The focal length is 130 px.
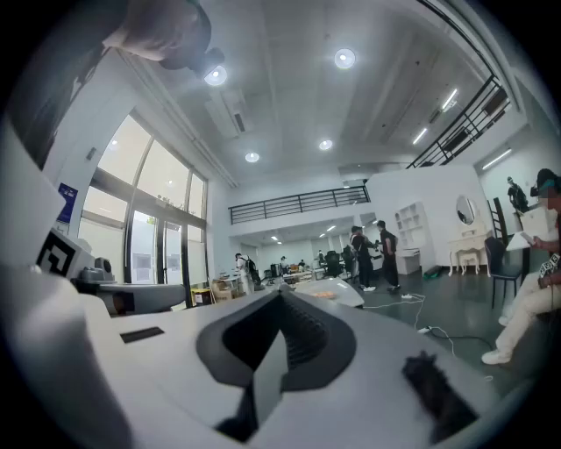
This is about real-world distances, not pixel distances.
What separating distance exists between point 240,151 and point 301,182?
281.4 centimetres

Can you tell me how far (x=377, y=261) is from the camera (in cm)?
357.1

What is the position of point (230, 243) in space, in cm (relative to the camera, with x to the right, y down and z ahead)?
(-205.8, 74.7, 499.3)

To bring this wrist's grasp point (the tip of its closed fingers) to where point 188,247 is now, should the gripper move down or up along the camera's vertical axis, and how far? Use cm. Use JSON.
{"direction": "down", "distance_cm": 60.6}

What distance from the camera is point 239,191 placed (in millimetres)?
5586

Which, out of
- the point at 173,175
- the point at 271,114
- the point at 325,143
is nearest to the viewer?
the point at 173,175

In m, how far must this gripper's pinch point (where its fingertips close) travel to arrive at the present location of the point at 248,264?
3.99

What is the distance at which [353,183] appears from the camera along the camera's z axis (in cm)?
538.4

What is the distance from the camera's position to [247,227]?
508.6 centimetres

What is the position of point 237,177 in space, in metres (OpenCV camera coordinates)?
(-2.034, -2.132, 5.610)

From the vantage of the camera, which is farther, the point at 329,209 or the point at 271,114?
the point at 329,209

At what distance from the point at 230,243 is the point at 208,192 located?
214.9 cm

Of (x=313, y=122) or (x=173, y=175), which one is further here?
(x=313, y=122)

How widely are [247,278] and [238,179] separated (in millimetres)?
4313

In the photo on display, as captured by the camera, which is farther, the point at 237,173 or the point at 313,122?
the point at 237,173

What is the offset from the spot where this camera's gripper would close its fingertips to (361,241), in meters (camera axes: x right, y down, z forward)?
(2.007, 0.376, 2.898)

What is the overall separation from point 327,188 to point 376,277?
3.84m

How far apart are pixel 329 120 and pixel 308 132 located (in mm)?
965

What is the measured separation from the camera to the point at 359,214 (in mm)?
4710

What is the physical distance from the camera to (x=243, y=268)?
148.47 inches

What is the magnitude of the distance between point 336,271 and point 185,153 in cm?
606.4

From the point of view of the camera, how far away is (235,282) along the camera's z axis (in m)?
4.05

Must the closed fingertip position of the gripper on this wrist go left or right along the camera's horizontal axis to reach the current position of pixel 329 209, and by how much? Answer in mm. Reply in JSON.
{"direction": "right", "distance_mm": 1838}

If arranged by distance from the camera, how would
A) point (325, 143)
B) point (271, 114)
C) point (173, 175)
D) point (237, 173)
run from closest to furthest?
point (173, 175)
point (271, 114)
point (325, 143)
point (237, 173)

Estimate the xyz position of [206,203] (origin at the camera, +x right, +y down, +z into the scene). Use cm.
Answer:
(-272.8, -74.7, 434.7)

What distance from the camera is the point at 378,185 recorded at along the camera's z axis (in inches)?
154.68

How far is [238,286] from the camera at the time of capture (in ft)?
13.42
